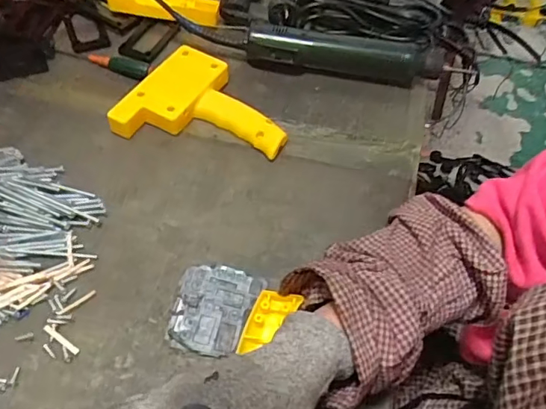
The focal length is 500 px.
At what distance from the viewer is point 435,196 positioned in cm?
42.2

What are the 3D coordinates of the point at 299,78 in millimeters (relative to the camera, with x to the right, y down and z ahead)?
(29, -138, 552)

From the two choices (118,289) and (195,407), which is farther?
(118,289)

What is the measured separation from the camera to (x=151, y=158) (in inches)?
18.98

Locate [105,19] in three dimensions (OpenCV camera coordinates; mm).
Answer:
(-194, -214, 581)

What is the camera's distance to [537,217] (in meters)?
0.36

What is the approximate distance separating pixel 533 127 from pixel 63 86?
1.50 metres

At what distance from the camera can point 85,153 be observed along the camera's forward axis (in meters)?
0.48

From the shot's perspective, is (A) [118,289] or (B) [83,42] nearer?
(A) [118,289]

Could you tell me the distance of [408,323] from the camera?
326 millimetres

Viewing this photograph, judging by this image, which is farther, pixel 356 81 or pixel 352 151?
pixel 356 81

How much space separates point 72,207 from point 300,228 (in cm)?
20.2

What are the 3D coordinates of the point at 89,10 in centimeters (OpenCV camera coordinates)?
(-21.5, -22.7, 58.8)

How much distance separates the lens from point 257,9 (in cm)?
60.2

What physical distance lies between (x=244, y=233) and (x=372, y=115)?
7.88 inches

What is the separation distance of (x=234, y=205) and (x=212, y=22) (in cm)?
25.3

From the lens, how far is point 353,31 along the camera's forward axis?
56.3cm

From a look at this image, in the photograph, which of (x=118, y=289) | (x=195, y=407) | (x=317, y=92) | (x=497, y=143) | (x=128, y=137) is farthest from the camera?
(x=497, y=143)

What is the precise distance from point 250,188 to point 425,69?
0.781 feet

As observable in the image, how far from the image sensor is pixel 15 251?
16.30 inches

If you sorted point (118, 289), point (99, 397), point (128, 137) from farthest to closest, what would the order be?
point (128, 137), point (118, 289), point (99, 397)

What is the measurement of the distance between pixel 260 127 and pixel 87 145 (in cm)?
16.8

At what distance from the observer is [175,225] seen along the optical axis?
0.45 m
